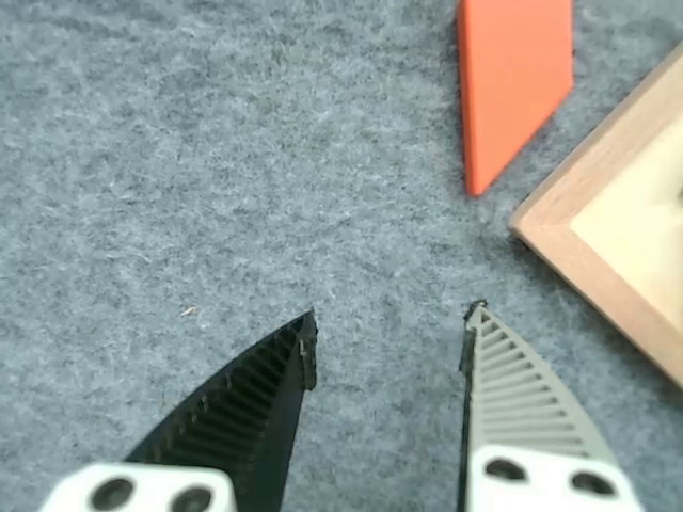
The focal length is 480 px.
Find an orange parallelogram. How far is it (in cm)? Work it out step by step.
Position in the image: (512, 75)
Endpoints: (461, 98), (566, 96)
Span in pixels = sqrt((566 - 461)^2 + (98 - 96)^2) = 105 px
True span ≈ 2.5 cm
Depth = focal length * true span / span in pixels = 480 * 2.5 / 105 = 11.4 cm
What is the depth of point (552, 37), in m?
0.114
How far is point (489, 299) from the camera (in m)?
0.136
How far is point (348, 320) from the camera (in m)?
0.139
